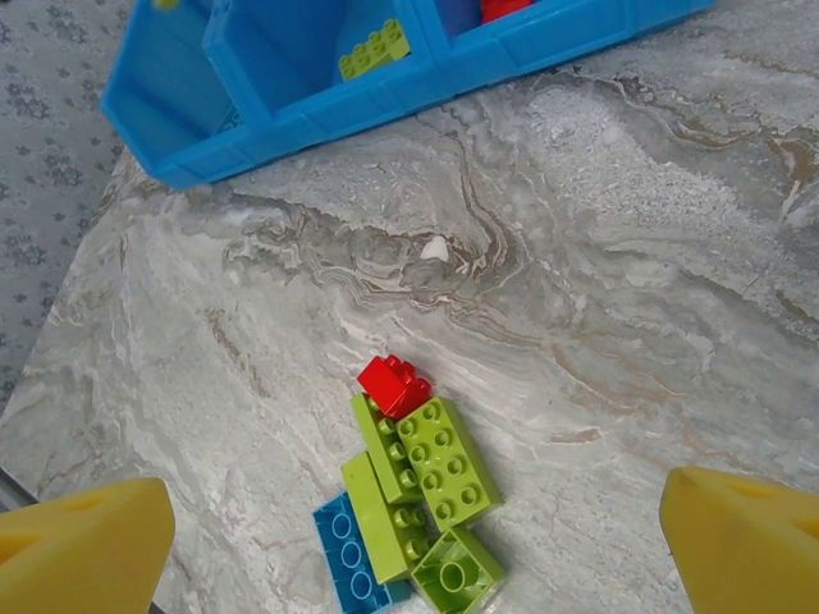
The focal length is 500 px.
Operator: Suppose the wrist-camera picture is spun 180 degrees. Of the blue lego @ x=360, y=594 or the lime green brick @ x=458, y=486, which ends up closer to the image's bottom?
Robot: The lime green brick
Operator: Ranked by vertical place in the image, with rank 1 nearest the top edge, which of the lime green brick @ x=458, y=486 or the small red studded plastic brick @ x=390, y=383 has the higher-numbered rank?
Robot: The lime green brick
